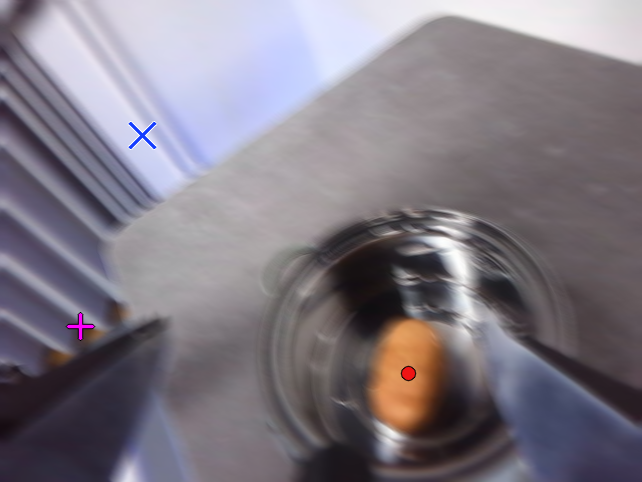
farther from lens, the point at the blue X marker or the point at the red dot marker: the point at the blue X marker
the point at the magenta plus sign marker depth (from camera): 154.5 centimetres
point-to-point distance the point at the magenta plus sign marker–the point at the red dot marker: 150.6 centimetres
